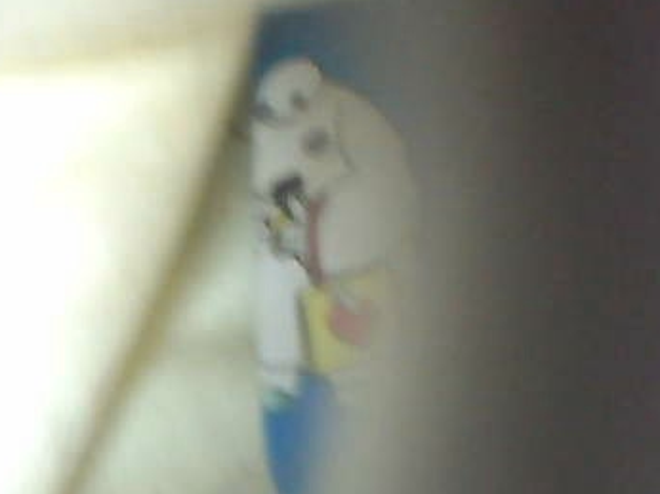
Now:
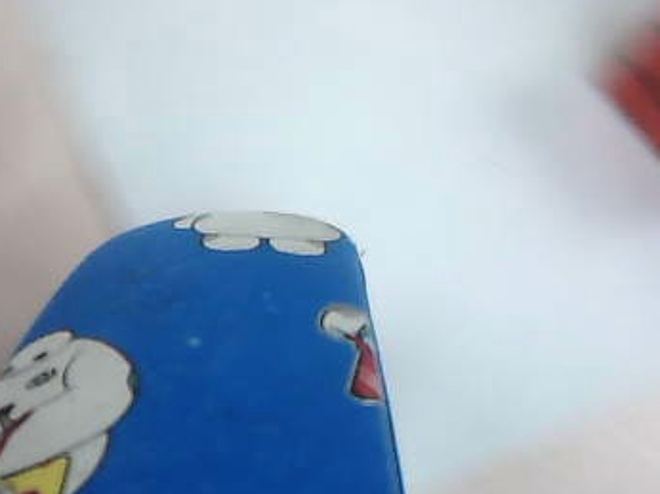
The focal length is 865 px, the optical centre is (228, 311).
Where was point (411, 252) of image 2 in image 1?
out of view
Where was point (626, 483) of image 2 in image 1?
out of view
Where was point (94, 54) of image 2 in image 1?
out of view
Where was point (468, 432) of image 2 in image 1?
out of view
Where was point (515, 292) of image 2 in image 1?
out of view
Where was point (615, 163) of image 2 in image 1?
out of view
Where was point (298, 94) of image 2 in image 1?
out of view
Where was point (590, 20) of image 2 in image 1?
out of view
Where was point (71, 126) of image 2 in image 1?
out of view
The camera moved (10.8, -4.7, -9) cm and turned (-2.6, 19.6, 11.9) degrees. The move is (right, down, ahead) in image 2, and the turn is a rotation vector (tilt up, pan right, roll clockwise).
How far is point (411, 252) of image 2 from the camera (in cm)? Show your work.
Same point in image 1: out of view, so can't triangulate
Estimated depth ≈ 28.2 cm
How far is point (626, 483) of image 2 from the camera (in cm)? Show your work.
Same point in image 1: out of view, so can't triangulate
Estimated depth ≈ 26.4 cm
